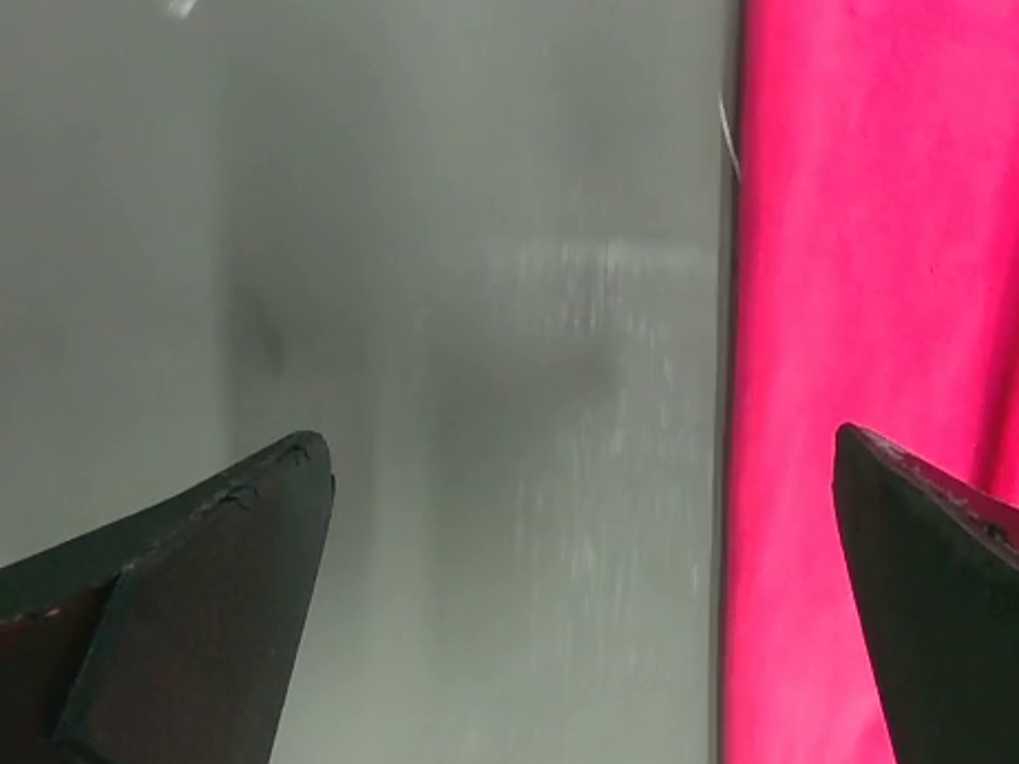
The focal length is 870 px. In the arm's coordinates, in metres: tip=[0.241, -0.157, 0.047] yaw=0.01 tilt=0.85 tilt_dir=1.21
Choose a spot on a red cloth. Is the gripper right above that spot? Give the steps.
Red cloth: at (1006, 248)
Where the gripper would land: (515, 416)
Gap right in the picture ≈ 0.125 m
Gap up in the picture ≈ 0.035 m
Picture right, in the arm's axes = (cos(yaw), sin(yaw)) = (cos(0.01), sin(0.01)) = (1.000, 0.010)
Picture up, in the arm's axes = (-sin(yaw), cos(yaw)) = (-0.010, 1.000)
Move = gap right × picture right + gap up × picture up = 0.125 × (1.000, 0.010) + 0.035 × (-0.010, 1.000) = (0.125, 0.036) m
New position = tip + move = (0.241, -0.157) + (0.125, 0.036) = (0.366, -0.121) m
Length of the move = √(0.125² + 0.036²) = 0.130 m
Lined up (within 0.02 m)? 0.130 ≥ 0.02, so no
